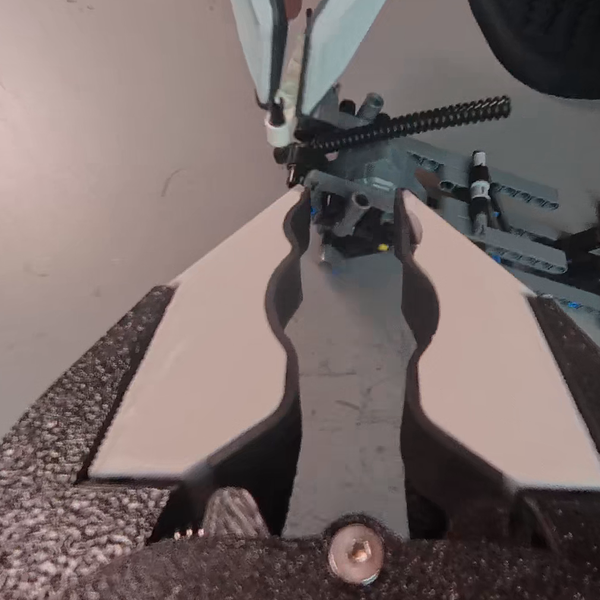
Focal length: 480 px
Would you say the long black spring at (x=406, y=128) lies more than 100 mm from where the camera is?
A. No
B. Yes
B

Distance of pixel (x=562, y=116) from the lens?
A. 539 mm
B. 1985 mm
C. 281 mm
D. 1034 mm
C

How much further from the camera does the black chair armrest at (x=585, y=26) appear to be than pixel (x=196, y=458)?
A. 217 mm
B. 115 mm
A

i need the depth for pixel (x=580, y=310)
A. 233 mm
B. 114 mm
A

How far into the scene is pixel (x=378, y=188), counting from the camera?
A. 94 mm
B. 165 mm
B

